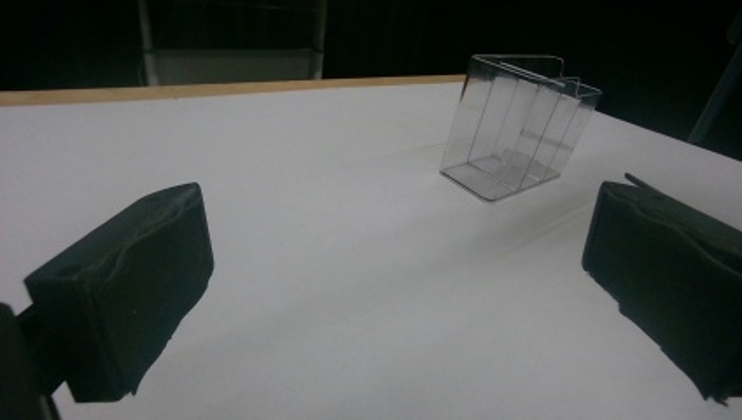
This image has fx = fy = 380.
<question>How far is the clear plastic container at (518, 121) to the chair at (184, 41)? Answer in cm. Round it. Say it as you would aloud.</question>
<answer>One hundred seventy-one centimetres.</answer>
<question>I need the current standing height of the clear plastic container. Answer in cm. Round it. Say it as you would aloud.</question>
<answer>Ten centimetres.</answer>
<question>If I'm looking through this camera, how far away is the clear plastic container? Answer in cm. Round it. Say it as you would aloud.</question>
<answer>Twenty-nine centimetres.</answer>
